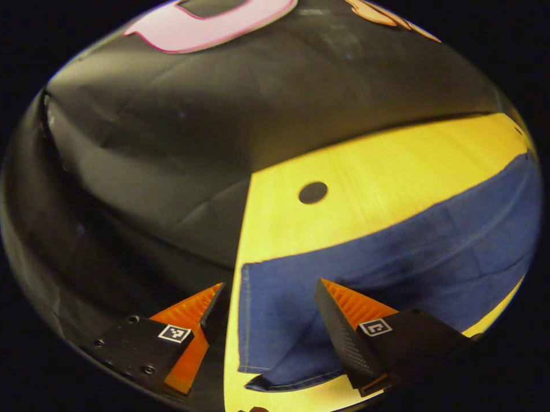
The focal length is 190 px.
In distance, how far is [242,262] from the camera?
26.4 centimetres

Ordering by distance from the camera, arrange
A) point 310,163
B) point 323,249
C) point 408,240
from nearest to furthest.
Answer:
point 408,240, point 323,249, point 310,163

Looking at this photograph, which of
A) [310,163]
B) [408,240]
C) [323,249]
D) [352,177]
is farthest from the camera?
[310,163]

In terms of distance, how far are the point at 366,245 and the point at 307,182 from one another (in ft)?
0.57

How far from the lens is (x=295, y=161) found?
0.39m

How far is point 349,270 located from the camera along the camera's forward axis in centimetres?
17.8

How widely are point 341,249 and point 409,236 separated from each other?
0.09 meters

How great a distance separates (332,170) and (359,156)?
64 mm

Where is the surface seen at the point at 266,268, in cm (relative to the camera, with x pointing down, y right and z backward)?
(9.6, -1.1, -23.7)

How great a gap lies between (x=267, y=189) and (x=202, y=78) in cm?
33.1

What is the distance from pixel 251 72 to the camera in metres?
0.29

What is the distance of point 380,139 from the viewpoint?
31.0 cm

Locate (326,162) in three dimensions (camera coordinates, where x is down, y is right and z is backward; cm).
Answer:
(-9.5, 10.0, -33.8)

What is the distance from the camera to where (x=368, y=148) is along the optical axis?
1.014ft

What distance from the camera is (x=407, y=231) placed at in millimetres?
171

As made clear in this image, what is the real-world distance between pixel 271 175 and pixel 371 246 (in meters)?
0.28

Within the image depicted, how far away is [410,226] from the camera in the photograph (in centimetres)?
17.2

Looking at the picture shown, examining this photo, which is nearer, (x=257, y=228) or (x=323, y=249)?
(x=323, y=249)

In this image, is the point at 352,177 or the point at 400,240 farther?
the point at 352,177

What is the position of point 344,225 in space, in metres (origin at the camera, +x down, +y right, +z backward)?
(0.028, 0.091, -0.228)

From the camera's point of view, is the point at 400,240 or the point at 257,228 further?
the point at 257,228

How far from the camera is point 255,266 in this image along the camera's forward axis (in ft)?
0.81
